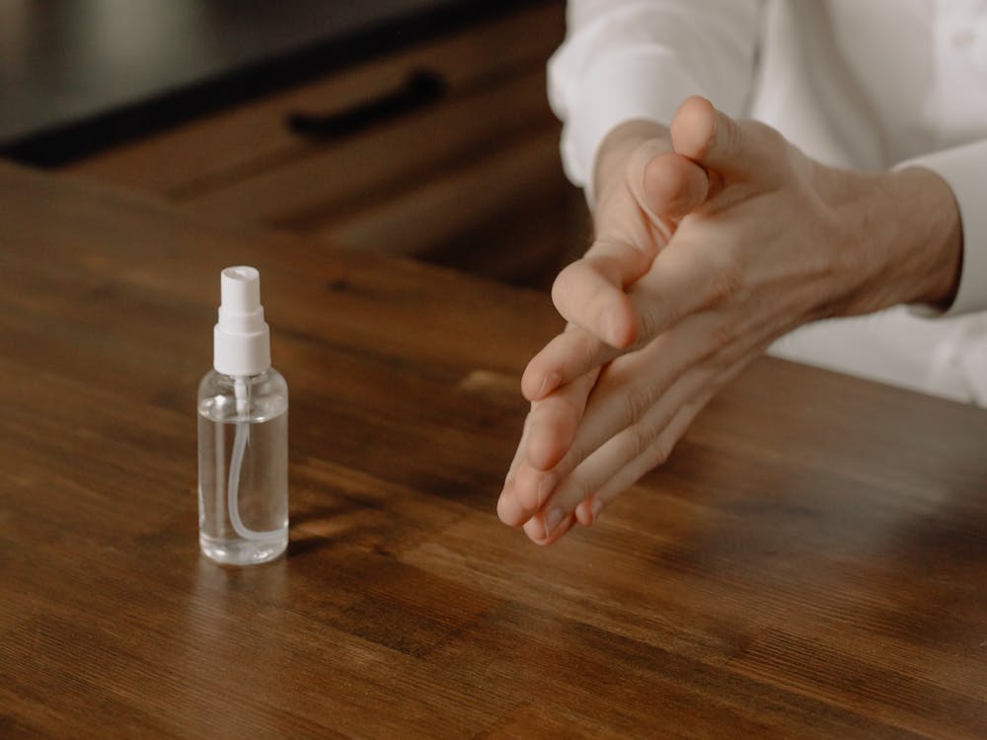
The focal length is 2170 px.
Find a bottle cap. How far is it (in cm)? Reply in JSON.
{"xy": [241, 325], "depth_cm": 80.8}
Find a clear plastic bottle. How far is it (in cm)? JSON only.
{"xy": [243, 433], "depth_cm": 84.5}
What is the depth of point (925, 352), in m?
1.159
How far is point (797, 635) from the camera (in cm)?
80.4
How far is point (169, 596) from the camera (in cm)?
81.3
